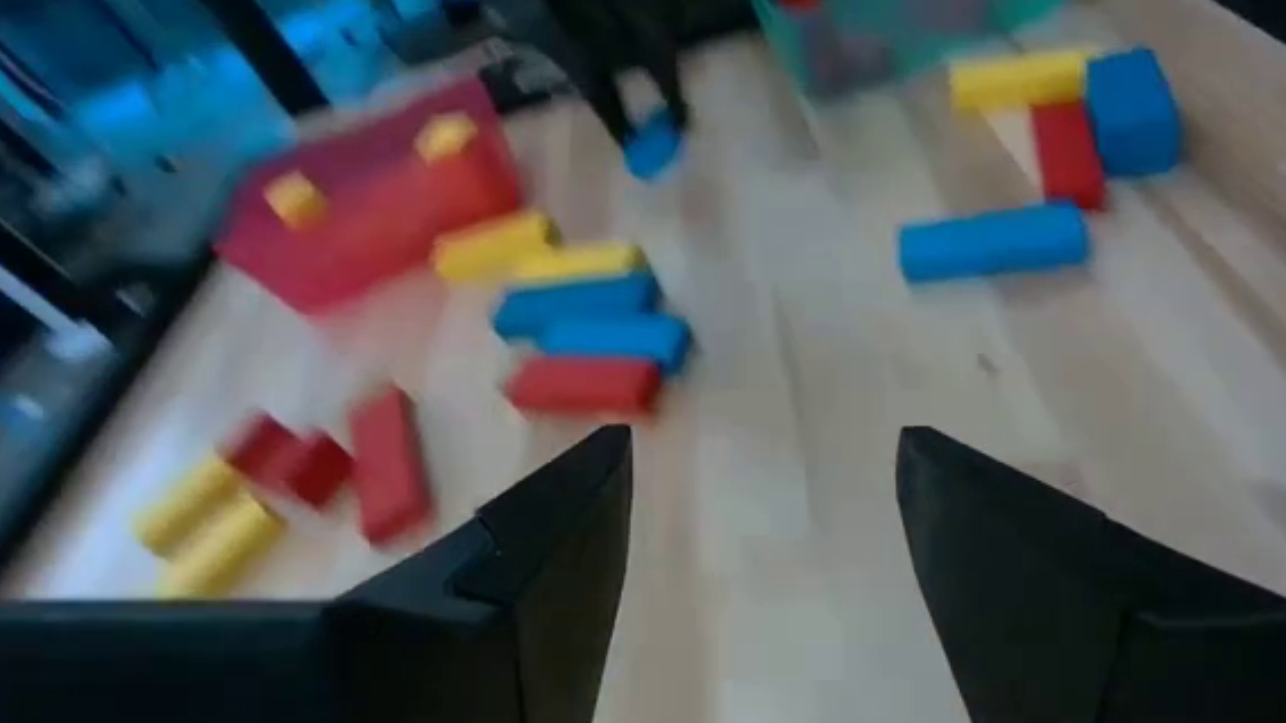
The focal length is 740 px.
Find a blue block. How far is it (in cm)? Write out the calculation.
Pixel: (1021, 239)
Edges: (988, 214), (996, 273)
Size in pixels = √((996 - 988)² + (273 - 214)²) = 60 px
Physical size ≈ 2.6 cm
Distance = focal length · physical size / size in pixels = 740 · 2.6 / 60 = 32.1 cm
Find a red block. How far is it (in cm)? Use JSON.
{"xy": [1071, 168], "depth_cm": 32.4}
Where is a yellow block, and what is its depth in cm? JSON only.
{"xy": [200, 576], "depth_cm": 33.1}
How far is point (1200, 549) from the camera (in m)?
0.216
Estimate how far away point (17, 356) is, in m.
2.784
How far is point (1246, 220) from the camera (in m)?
0.292
